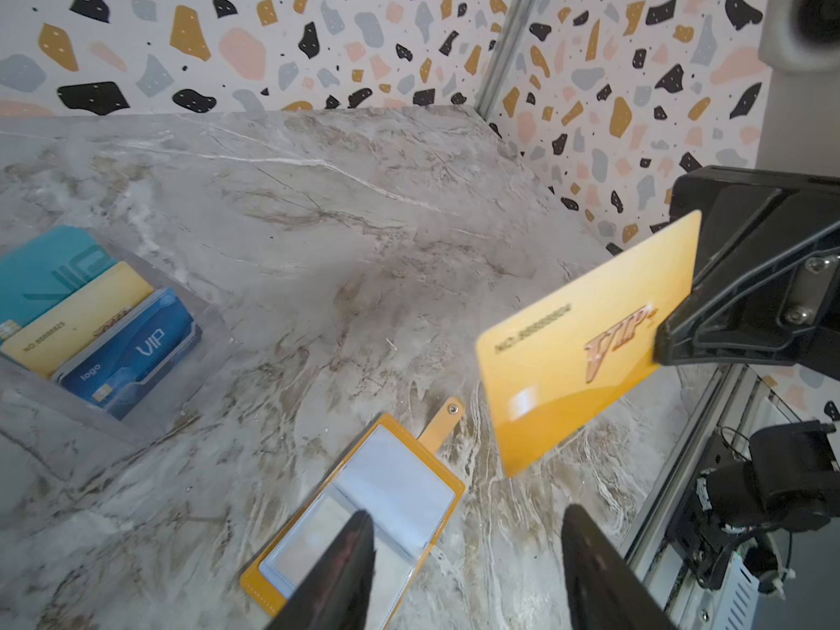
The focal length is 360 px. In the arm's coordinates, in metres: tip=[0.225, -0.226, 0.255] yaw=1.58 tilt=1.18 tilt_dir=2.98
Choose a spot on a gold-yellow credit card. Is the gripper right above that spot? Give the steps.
Gold-yellow credit card: pixel (577, 349)
Going straight down, the gripper lands at: (338, 604)
Error right in the image ≈ 0.024 m
Error up in the image ≈ 0.043 m
Image right, in the arm's axes = (cos(yaw), sin(yaw)) = (cos(1.58), sin(1.58)) = (-0.009, 1.000)
Image up, in the arm's axes = (-sin(yaw), cos(yaw)) = (-1.000, -0.009)
Move = error right × image right + error up × image up = 0.024 × (-0.009, 1.000) + 0.043 × (-1.000, -0.009) = (-0.043, 0.024) m
Goal = tip + move = (0.225, -0.226) + (-0.043, 0.024) = (0.182, -0.202) m
Length of the move = √((-0.043)² + 0.024²) = 0.049 m
Lined up (within 0.02 m)? 0.049 ≥ 0.02, so no
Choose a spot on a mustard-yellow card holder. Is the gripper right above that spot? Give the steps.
Mustard-yellow card holder: pixel (404, 476)
Going straight down, the gripper lands at: (338, 604)
Error right in the image ≈ 0.037 m
Error up in the image ≈ 0.088 m
Image right, in the arm's axes = (cos(yaw), sin(yaw)) = (cos(1.58), sin(1.58)) = (-0.009, 1.000)
Image up, in the arm's axes = (-sin(yaw), cos(yaw)) = (-1.000, -0.009)
Move = error right × image right + error up × image up = 0.037 × (-0.009, 1.000) + 0.088 × (-1.000, -0.009) = (-0.088, 0.036) m
Goal = tip + move = (0.225, -0.226) + (-0.088, 0.036) = (0.137, -0.190) m
Length of the move = √((-0.088)² + 0.036²) = 0.095 m
Lined up (within 0.02 m)? 0.095 ≥ 0.02, so no
